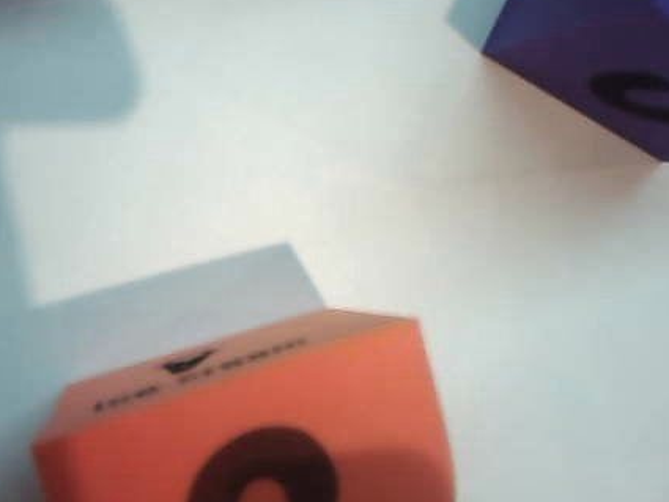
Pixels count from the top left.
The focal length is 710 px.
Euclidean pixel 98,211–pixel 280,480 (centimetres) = 6.3
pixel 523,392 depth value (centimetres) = 15.4
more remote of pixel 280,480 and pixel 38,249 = pixel 38,249
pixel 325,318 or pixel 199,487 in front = pixel 199,487
